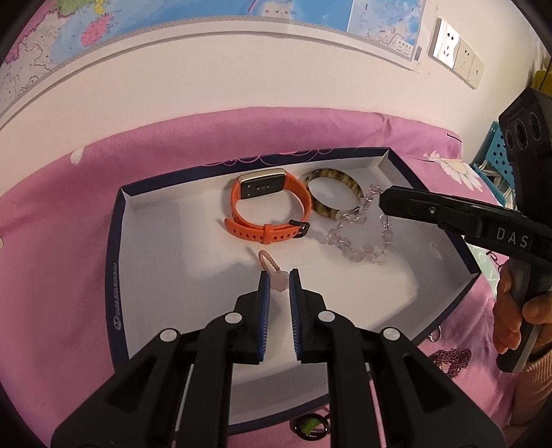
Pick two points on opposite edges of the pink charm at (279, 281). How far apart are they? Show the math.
Actual size ~ 1.5 cm
Endpoints: (279, 270), (279, 291)
Apparent size = 291 - 270 = 21 px
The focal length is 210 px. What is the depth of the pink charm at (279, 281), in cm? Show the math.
Depth = focal length * actual size / apparent size = 210 * 1.5 / 21 = 15.0 cm
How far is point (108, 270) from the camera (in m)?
0.104
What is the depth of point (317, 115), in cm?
24.3
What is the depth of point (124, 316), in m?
0.099
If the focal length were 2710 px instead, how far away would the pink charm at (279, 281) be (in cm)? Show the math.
Depth = focal length * actual size / apparent size = 2710 * 1.5 / 21 = 193.6 cm
